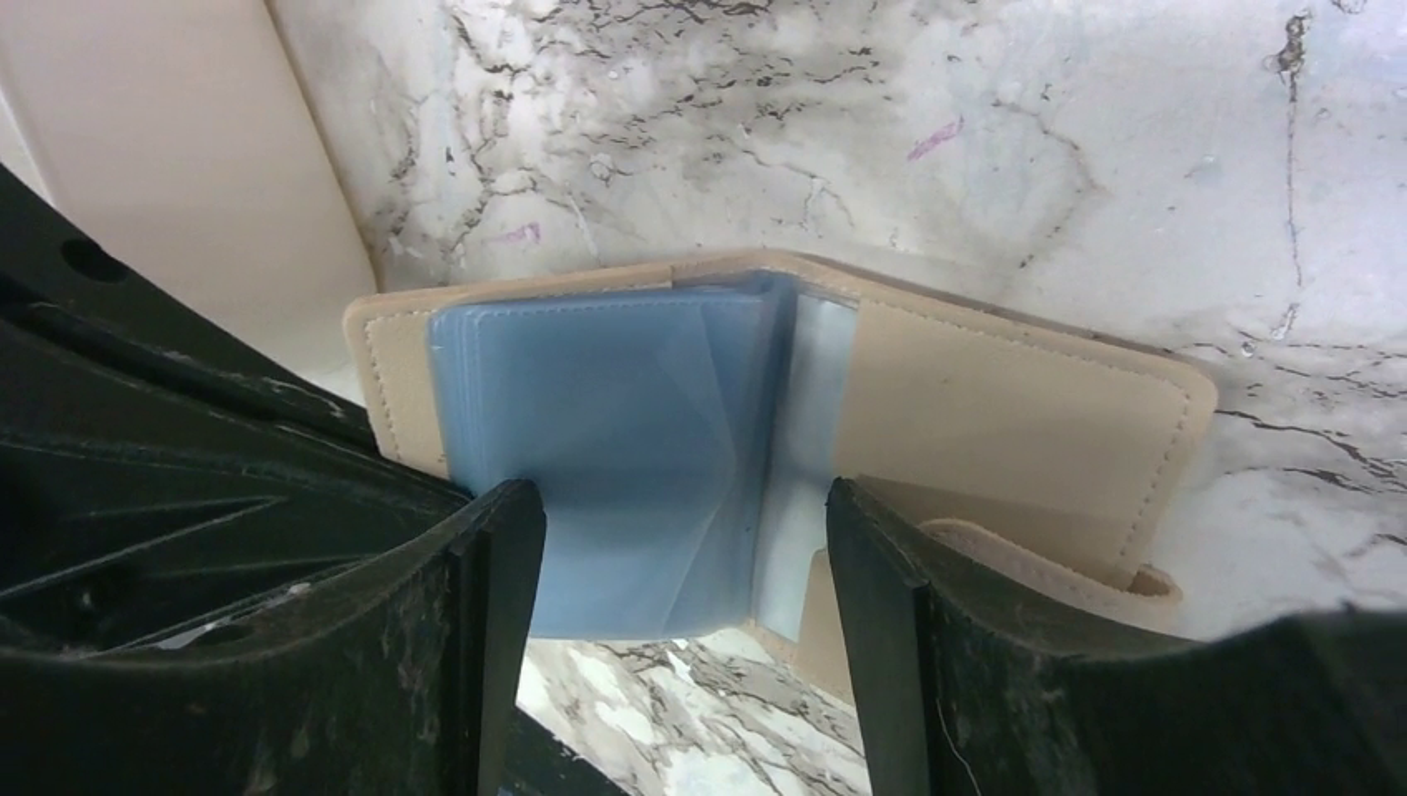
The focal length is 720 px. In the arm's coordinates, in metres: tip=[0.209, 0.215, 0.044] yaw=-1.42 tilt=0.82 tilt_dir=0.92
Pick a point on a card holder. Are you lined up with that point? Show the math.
Card holder: at (1012, 427)
Where the gripper would land if lowered straight down: (685, 491)
Offset right in the image ≈ 0.058 m
Offset up in the image ≈ 0.021 m
Image right, in the arm's axes = (cos(yaw), sin(yaw)) = (cos(-1.42), sin(-1.42)) = (0.150, -0.989)
Image up, in the arm's axes = (-sin(yaw), cos(yaw)) = (0.989, 0.150)
Move = offset right × image right + offset up × image up = 0.058 × (0.150, -0.989) + 0.021 × (0.989, 0.150) = (0.029, -0.054) m
Target = tip + move = (0.209, 0.215) + (0.029, -0.054) = (0.238, 0.161) m
Distance to move = √(0.029² + (-0.054)²) = 0.061 m
Lined up (within 0.02 m)? 0.061 ≥ 0.02, so no
